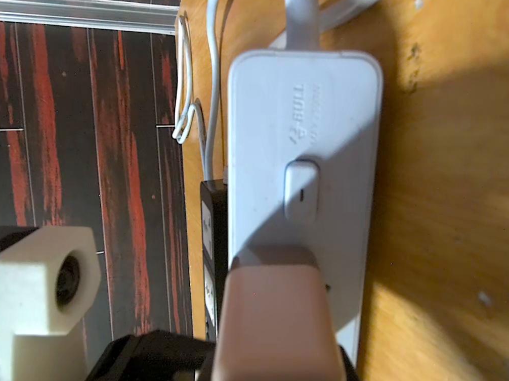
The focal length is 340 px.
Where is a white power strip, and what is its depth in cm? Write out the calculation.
Pixel: (306, 98)
Endpoints: (229, 196), (370, 207)
Span in pixels = sqrt((370 - 229)^2 + (207 - 196)^2) = 141 px
Real span: about 4.1 cm
Distance from the camera = focal length * real span / span in pixels = 340 * 4.1 / 141 = 9.9 cm
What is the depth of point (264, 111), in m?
0.09
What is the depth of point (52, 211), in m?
0.63
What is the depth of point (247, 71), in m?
0.09
